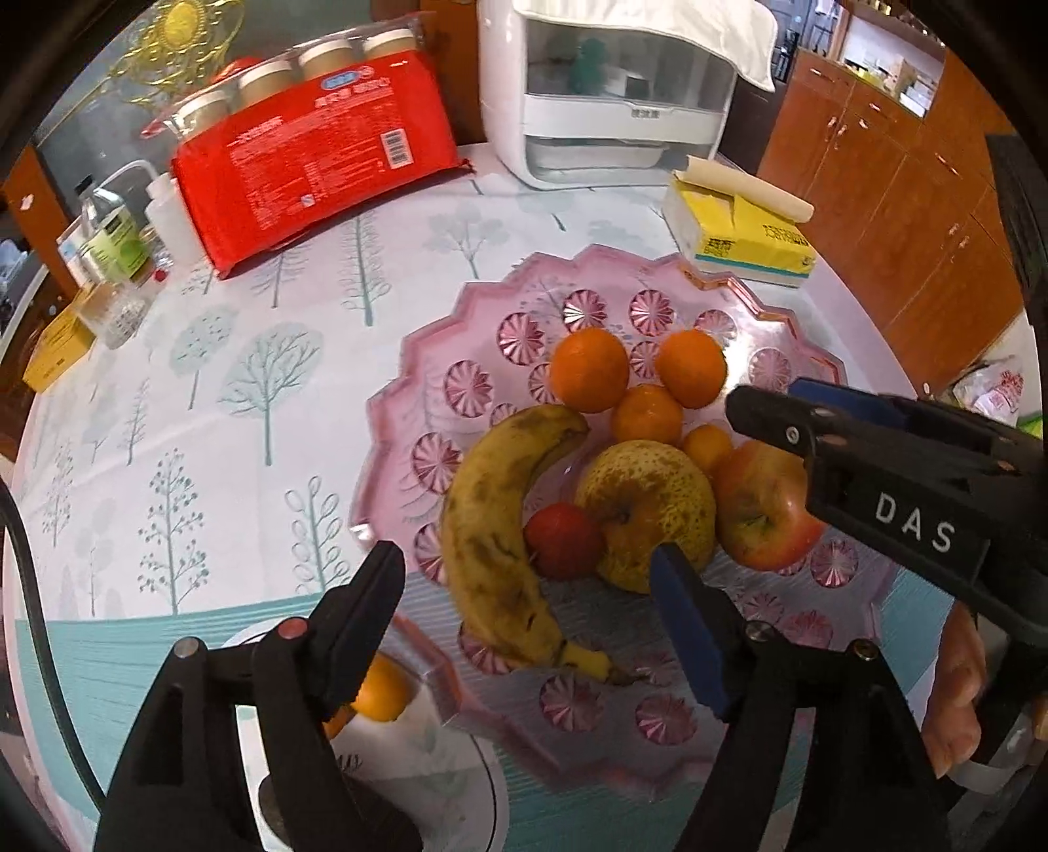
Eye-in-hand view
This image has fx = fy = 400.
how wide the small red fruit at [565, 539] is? 3 centimetres
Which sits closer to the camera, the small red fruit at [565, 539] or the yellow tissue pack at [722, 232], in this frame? the small red fruit
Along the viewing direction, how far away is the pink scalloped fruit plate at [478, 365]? 21 centimetres
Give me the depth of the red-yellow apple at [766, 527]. 15 centimetres
